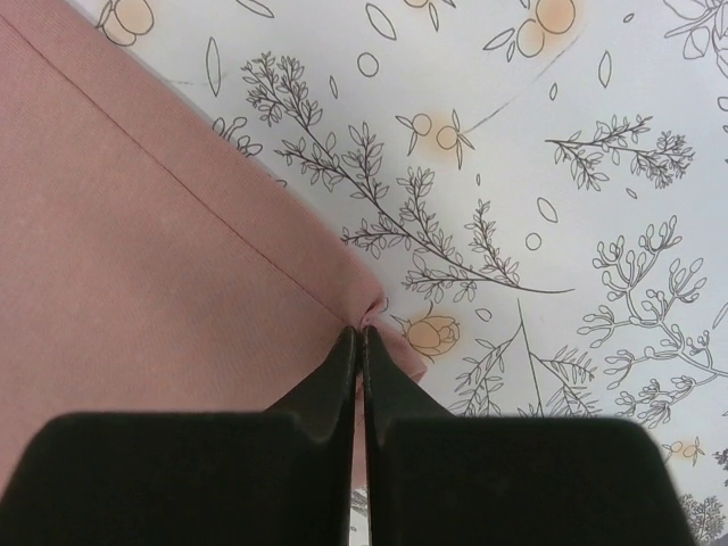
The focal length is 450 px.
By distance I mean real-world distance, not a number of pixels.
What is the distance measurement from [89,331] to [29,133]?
5.9 cm

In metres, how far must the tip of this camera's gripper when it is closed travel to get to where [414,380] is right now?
0.03

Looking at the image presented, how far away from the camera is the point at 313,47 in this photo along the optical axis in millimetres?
121

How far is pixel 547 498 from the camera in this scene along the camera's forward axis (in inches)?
1.17

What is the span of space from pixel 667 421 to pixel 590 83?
0.497 feet

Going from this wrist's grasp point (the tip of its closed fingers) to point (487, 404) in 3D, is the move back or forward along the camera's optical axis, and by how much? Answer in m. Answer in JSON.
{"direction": "forward", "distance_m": 0.026}

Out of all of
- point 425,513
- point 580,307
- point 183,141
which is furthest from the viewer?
point 580,307

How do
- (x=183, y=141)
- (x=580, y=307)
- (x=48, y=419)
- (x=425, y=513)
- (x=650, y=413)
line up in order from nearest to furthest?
(x=425, y=513), (x=183, y=141), (x=48, y=419), (x=580, y=307), (x=650, y=413)

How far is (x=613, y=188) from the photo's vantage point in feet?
0.50

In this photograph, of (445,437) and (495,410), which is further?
(495,410)

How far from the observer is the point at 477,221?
147mm

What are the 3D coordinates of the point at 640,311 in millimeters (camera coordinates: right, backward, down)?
(107, -172, 13)

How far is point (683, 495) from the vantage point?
21.6 cm

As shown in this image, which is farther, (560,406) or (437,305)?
(560,406)

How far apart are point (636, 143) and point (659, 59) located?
0.083 ft

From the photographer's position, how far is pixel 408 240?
0.477 feet

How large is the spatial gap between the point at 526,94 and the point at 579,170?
32 mm

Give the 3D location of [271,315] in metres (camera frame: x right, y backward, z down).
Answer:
(-0.030, -0.145, 0.012)

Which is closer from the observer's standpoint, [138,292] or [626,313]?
[138,292]

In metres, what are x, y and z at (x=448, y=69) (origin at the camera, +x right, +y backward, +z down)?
(0.024, -0.129, -0.060)

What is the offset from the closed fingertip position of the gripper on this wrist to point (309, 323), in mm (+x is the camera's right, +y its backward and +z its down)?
(-17, 1, -4)

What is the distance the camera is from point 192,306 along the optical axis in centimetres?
14.0

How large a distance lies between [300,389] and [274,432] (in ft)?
0.20

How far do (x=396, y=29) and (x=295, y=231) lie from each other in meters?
0.06

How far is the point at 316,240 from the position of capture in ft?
0.46

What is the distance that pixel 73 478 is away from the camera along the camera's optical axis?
3.1 centimetres

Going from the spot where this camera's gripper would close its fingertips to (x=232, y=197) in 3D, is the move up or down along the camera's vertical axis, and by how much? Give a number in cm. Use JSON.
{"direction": "up", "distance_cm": 4.3}
